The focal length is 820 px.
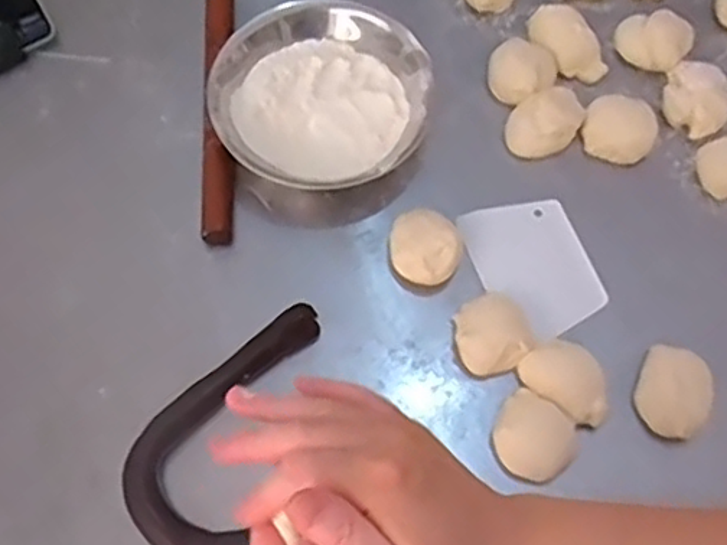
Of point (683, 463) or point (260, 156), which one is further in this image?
point (260, 156)

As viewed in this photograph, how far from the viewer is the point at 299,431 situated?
1.268 feet

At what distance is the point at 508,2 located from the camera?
2.585 feet

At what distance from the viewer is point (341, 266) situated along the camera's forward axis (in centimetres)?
70.5

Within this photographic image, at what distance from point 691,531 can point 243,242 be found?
441 millimetres

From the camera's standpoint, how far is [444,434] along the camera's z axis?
2.118 ft

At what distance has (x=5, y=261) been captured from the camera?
2.299ft

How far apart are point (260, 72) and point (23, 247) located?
25.7cm

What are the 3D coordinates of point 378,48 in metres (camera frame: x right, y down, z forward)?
(0.013, -0.203, 0.755)

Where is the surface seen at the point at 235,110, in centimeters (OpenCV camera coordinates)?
(-11.3, -14.3, 73.4)

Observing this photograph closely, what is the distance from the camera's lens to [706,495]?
24.15 inches

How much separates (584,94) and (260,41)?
296 millimetres

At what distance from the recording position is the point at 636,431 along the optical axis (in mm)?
633

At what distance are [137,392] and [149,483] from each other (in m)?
0.09

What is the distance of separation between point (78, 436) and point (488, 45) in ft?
1.67

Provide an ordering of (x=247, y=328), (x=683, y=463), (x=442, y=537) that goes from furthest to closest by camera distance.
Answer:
(x=247, y=328) > (x=683, y=463) > (x=442, y=537)

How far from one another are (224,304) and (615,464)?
1.107ft

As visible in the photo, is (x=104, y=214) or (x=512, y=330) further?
(x=104, y=214)

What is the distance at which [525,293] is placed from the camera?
691 millimetres

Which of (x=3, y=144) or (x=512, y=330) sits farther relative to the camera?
(x=3, y=144)

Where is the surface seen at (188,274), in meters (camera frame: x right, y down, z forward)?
(-0.149, 0.002, 0.699)

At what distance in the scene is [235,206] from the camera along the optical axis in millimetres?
716

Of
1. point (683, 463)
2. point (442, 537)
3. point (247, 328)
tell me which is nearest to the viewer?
point (442, 537)
